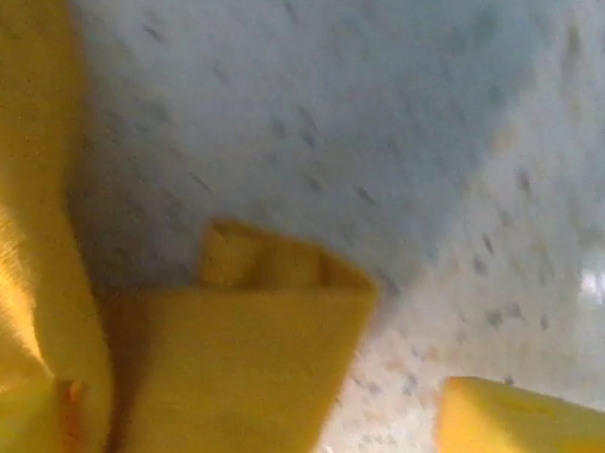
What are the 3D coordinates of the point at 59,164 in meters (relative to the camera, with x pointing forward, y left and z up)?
(0.096, 0.041, 0.011)

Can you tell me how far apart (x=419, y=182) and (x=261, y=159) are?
26mm

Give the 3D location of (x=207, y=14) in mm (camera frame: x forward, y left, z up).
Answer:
(92, 15, 34)

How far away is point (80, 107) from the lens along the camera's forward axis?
0.326 feet

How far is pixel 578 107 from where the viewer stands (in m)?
0.089

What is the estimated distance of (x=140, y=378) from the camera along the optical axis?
94mm

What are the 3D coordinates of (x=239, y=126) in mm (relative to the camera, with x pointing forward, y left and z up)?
(97, 11, 17)

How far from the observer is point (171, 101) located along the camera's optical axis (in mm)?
98

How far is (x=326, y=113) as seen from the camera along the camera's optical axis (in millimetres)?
94

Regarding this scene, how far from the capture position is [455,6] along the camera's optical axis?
0.284 ft

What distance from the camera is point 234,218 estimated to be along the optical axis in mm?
103

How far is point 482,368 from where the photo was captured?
105 millimetres

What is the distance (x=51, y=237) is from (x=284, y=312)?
0.039m

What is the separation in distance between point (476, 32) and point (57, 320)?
78 mm

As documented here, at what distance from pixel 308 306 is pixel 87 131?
0.164 feet

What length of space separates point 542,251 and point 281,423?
4.9 centimetres

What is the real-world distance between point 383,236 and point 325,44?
0.108 feet

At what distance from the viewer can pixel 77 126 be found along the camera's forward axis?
0.100 metres
